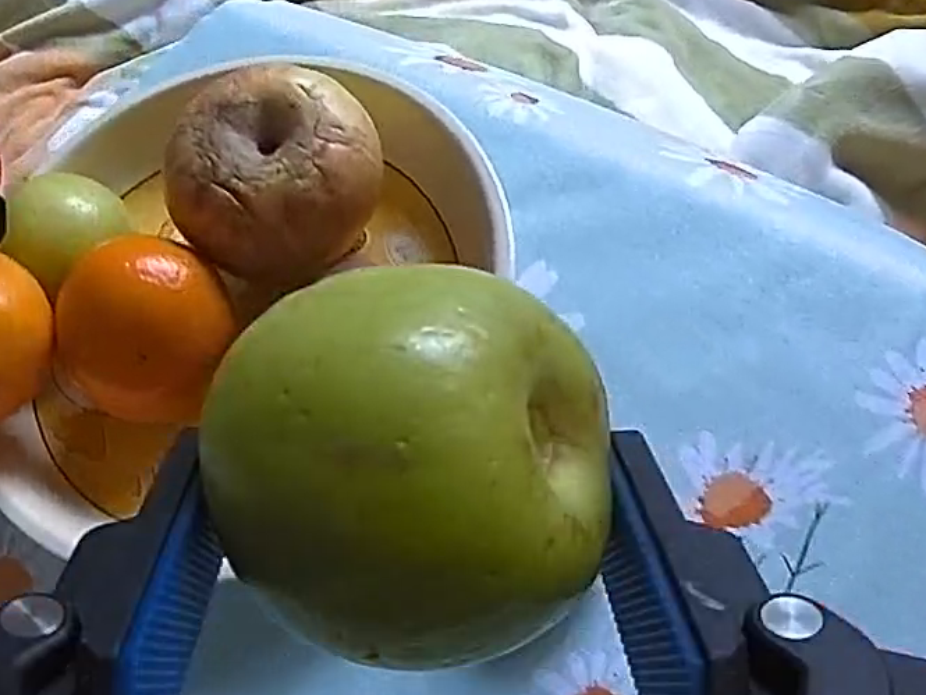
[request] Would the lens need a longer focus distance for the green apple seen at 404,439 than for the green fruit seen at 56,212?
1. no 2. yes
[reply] 1
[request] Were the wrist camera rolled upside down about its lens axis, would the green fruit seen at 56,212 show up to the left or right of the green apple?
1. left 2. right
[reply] 2
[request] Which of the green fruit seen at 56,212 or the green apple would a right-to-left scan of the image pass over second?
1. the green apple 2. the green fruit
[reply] 2
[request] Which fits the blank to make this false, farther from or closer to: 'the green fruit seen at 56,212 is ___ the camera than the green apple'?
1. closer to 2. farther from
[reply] 1
